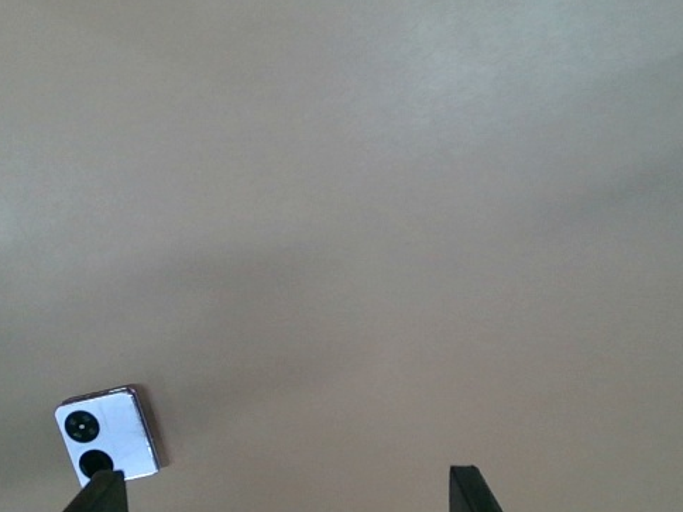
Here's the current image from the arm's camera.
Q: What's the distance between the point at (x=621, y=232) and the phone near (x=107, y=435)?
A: approx. 48.7 centimeters
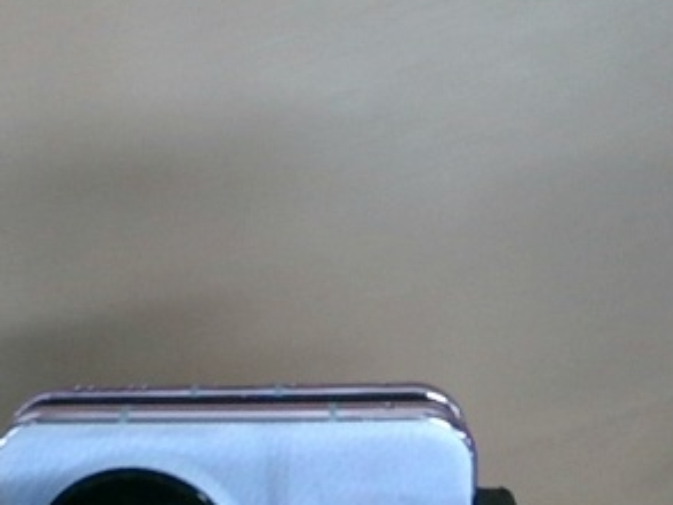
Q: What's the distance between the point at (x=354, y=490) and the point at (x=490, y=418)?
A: approx. 22.0 centimeters
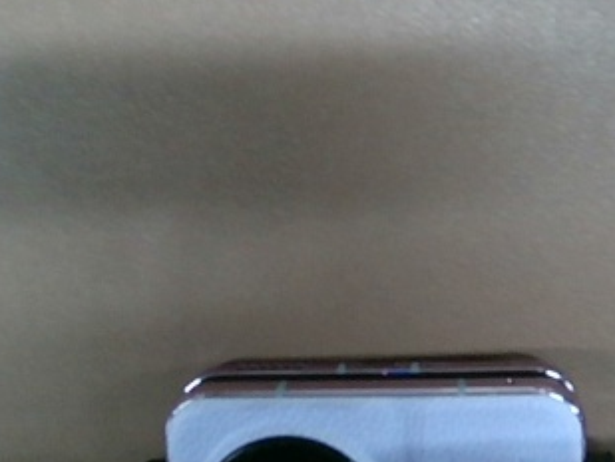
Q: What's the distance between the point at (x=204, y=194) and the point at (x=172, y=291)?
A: approx. 2.0 centimeters
